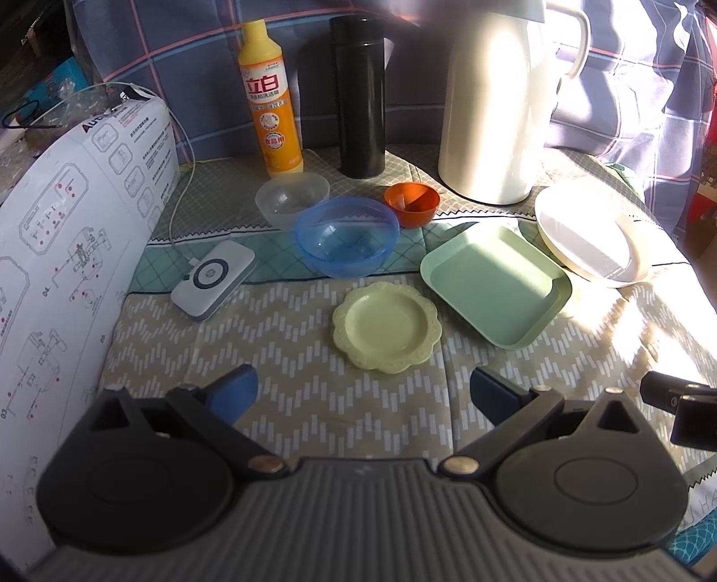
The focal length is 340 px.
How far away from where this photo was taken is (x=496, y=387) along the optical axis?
0.112m

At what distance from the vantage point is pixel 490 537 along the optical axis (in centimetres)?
3.9

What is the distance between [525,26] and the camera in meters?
0.247

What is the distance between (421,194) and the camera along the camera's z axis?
402mm

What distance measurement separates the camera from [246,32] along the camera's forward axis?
0.293 meters

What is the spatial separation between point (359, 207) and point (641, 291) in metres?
0.365

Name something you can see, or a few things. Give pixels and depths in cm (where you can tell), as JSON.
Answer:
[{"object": "white plate", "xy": [592, 242], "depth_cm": 36.7}, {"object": "green tray", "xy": [495, 284], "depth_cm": 33.4}, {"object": "orange bowl", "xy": [411, 204]}, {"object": "clear bowl", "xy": [292, 197]}, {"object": "patterned cloth", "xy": [278, 340], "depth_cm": 30.2}, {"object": "blue bowl", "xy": [346, 236], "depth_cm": 38.3}]

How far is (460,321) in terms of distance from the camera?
1.013 feet

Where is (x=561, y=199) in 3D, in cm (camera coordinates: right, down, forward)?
(29.9, -13.1, 42.5)

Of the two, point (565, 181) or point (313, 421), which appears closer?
point (313, 421)

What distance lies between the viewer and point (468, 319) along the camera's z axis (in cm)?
30.8

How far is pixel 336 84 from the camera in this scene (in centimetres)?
37.2

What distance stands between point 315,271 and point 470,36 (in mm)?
326

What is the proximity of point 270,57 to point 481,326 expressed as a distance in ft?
1.262

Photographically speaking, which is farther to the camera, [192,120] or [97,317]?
[192,120]

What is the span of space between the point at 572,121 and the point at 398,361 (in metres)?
0.518

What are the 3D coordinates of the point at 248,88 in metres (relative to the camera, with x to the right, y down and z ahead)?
(-0.144, -0.250, 0.348)

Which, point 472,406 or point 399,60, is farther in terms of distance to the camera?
point 399,60
